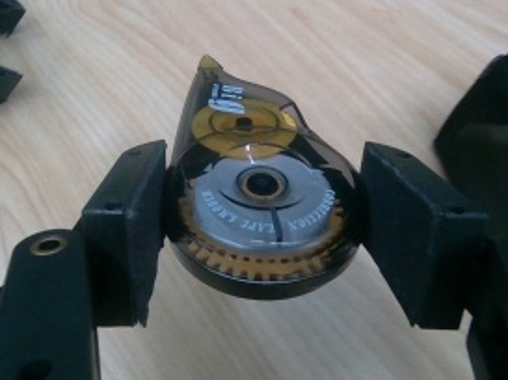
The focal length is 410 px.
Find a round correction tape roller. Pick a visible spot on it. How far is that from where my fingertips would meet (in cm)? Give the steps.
Where the fingertips would meet: at (254, 179), depth ≈ 11.2 cm
Round correction tape roller: at (265, 215), depth ≈ 8.3 cm
Forward = object depth − fingertip depth = 8.3 − 11.2 = -2.9 cm
Right of the fingertips ≈ 0.0 cm
Down from the fingertips ≈ 0.6 cm
Distance = √(forward² + right² + down²) = √((-2.9)² + 0.0² + 0.6²) = 3.0 cm
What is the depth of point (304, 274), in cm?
8.0
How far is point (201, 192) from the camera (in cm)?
8.7
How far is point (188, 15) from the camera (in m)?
0.281
